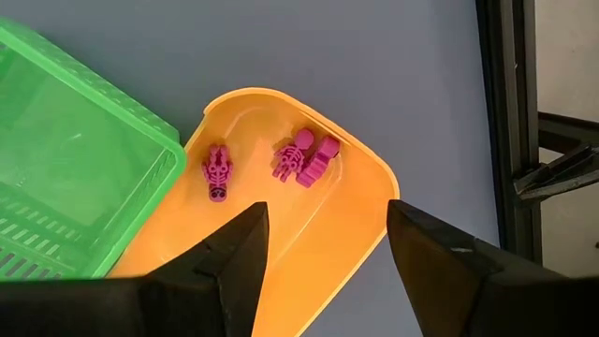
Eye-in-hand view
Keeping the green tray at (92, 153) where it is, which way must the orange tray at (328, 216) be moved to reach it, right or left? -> left
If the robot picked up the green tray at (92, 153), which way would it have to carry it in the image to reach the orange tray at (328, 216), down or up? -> down
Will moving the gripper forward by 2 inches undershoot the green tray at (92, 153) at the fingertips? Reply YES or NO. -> YES
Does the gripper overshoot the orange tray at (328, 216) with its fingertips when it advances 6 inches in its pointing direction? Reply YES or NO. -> YES
